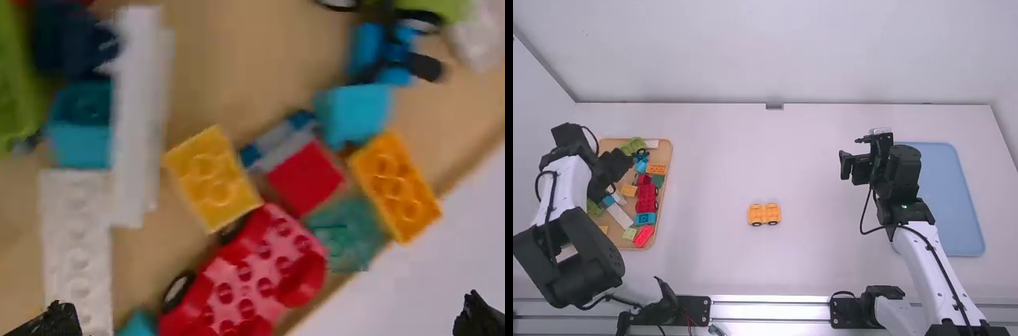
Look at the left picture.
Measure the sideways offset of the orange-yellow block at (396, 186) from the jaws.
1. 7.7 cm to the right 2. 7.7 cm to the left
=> 1. 7.7 cm to the right
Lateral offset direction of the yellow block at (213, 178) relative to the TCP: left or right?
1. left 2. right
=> 1. left
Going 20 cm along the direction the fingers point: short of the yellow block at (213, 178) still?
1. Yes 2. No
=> 2. No
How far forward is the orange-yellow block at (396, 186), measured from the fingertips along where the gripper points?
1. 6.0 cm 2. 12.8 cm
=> 2. 12.8 cm
